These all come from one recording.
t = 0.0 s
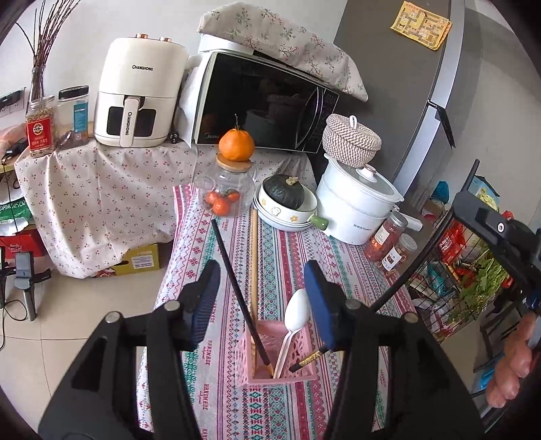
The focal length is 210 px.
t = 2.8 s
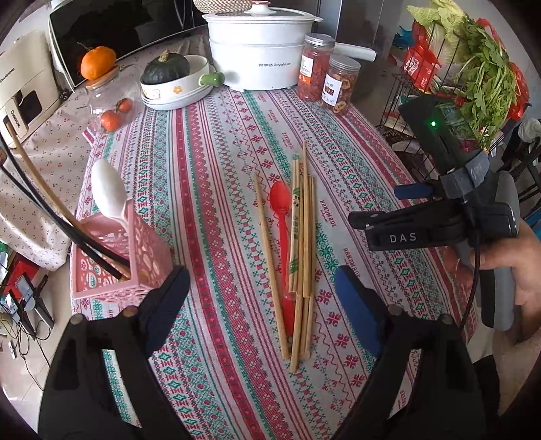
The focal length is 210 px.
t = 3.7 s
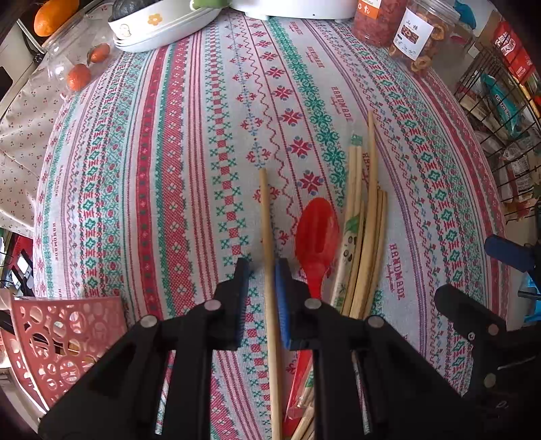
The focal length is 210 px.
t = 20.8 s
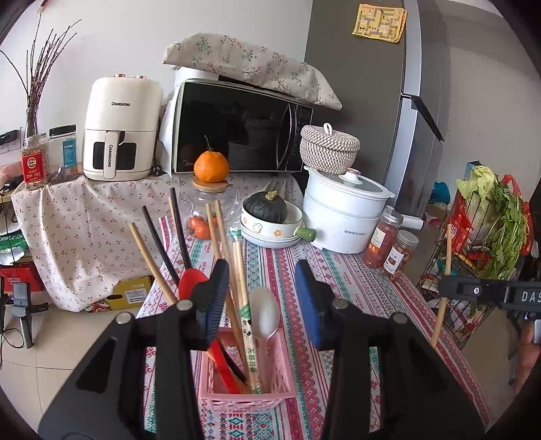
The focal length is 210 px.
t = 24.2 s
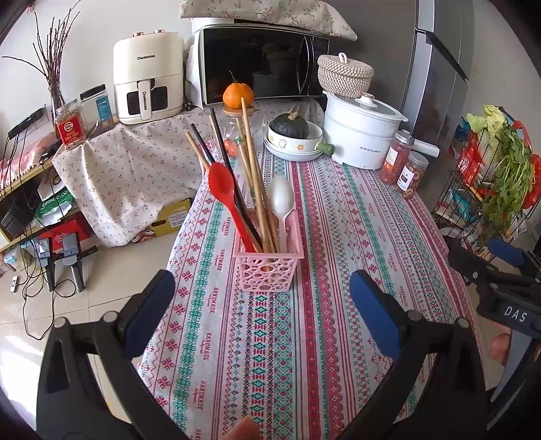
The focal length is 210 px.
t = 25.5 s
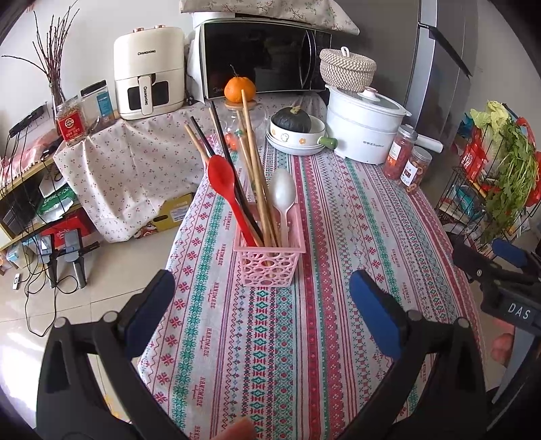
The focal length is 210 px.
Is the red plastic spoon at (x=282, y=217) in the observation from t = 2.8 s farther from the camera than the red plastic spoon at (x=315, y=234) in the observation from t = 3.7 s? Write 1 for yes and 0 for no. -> 1
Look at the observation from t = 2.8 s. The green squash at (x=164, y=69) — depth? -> roughly 29.4 cm
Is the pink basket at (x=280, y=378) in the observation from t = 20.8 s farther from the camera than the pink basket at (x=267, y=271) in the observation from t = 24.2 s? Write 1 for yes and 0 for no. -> 0
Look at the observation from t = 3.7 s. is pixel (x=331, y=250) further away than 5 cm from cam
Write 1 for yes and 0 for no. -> 1
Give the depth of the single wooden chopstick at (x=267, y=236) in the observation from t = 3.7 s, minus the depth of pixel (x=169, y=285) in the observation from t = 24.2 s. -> 3.5 cm
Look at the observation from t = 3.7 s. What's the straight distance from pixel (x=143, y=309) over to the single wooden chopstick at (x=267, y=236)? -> roughly 10.6 cm
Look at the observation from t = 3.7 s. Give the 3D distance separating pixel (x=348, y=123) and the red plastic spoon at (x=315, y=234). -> roughly 9.6 cm
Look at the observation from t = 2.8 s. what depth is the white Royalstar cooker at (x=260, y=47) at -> roughly 28.9 cm
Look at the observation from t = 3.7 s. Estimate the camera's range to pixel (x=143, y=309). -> roughly 12.3 cm
